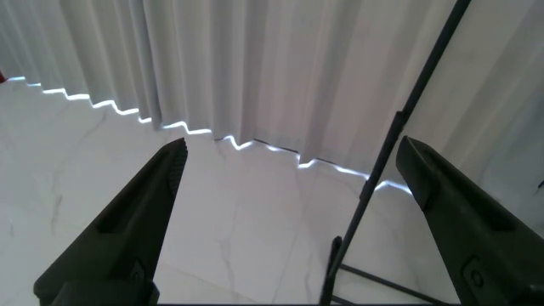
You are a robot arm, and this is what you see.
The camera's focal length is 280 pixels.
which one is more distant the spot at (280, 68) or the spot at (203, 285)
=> spot at (280, 68)
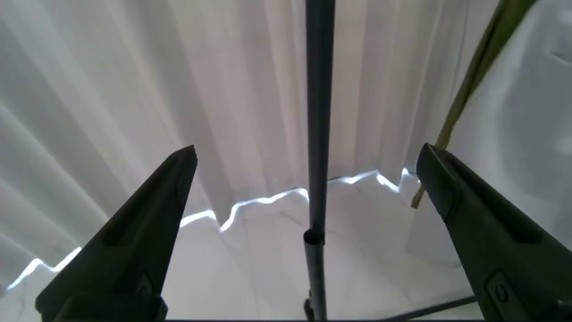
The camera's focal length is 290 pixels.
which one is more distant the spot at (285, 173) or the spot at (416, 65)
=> spot at (285, 173)
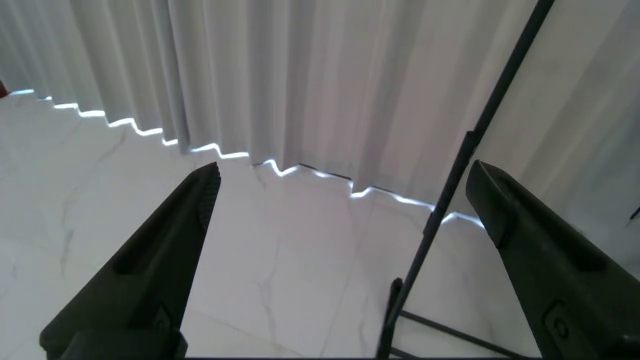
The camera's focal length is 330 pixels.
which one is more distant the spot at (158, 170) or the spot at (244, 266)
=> spot at (158, 170)
